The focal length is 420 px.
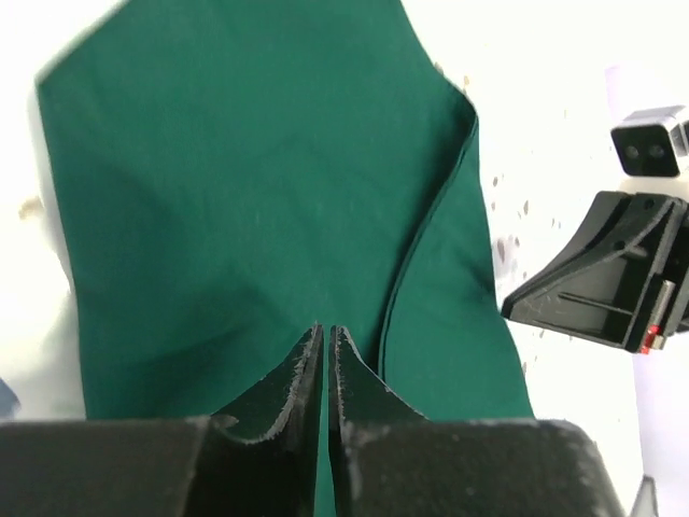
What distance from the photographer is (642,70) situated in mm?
649

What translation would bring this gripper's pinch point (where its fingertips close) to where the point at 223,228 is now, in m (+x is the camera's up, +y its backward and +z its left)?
(0.039, -0.034, 0.047)

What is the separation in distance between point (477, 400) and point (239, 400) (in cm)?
27.4

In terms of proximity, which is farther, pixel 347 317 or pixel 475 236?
pixel 475 236

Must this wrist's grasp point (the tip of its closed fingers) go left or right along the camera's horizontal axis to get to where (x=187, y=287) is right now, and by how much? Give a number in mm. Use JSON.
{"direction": "left", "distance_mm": 59}

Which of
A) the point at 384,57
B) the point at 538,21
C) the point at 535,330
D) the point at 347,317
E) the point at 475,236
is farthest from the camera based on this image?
the point at 538,21

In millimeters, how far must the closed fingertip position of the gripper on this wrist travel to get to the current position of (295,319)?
63

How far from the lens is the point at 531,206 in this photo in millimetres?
430

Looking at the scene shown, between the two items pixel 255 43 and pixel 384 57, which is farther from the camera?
pixel 384 57

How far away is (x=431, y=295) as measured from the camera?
283mm

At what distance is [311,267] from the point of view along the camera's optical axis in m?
0.22

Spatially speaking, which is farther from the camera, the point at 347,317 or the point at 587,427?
the point at 587,427

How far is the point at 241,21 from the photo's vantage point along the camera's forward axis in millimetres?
190

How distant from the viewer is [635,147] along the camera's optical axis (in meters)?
0.29

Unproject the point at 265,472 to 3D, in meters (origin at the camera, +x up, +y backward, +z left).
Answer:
(-0.024, -0.047, 0.010)

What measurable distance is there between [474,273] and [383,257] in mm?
90

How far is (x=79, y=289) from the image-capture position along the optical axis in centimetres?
14.5

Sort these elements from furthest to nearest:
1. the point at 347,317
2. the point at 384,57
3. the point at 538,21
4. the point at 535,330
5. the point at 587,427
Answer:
the point at 587,427 > the point at 538,21 > the point at 535,330 > the point at 384,57 > the point at 347,317

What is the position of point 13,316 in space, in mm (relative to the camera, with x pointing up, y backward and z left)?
(-17, -133, 108)

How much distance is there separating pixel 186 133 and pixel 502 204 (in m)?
0.29

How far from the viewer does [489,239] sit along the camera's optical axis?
332mm

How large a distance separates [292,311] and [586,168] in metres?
0.53

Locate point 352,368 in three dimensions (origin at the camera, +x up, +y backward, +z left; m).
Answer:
(-0.026, -0.101, 0.000)

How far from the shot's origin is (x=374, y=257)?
25.1 cm

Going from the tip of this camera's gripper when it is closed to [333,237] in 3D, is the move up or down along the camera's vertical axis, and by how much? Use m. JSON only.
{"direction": "up", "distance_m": 0.038}

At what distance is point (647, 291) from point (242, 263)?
24.6cm

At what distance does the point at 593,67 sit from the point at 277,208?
2.061ft
